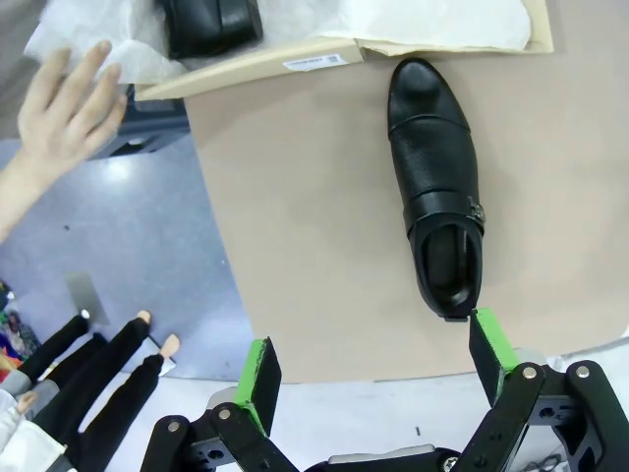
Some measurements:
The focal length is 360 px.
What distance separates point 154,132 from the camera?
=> Around 45.0 in.
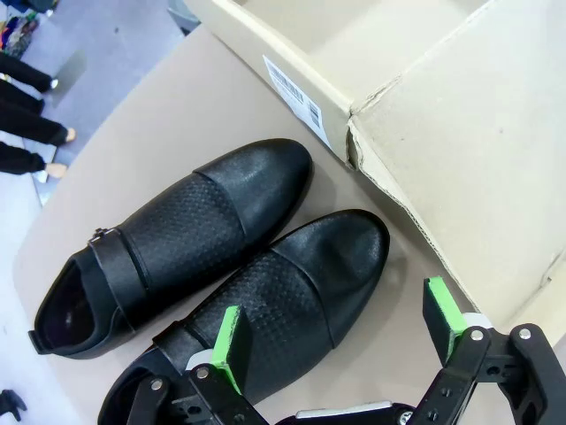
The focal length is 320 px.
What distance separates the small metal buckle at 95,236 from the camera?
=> Around 8.1 in.
